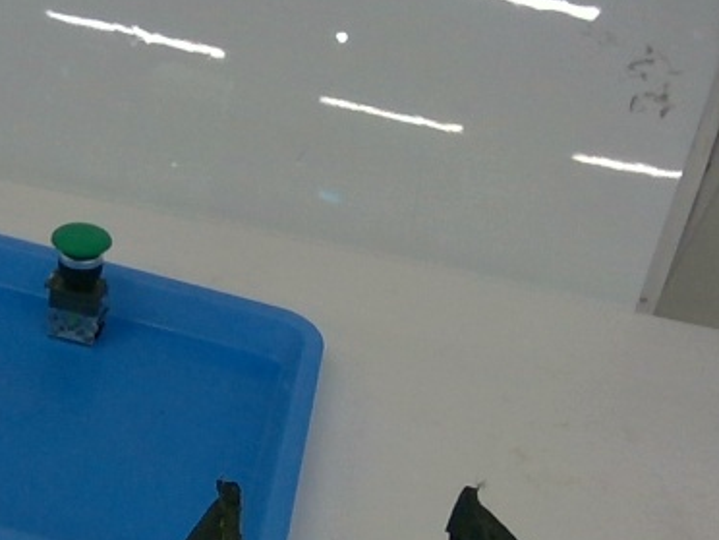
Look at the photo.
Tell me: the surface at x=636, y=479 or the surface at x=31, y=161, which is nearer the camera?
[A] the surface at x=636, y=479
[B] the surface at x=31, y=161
A
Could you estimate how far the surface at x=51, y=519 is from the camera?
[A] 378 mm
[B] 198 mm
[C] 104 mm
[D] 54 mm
A
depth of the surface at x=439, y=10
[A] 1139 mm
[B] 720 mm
B
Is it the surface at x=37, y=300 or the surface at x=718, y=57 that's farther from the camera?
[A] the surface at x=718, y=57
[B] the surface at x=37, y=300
A
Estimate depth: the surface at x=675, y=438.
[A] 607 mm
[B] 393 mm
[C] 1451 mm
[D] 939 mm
A
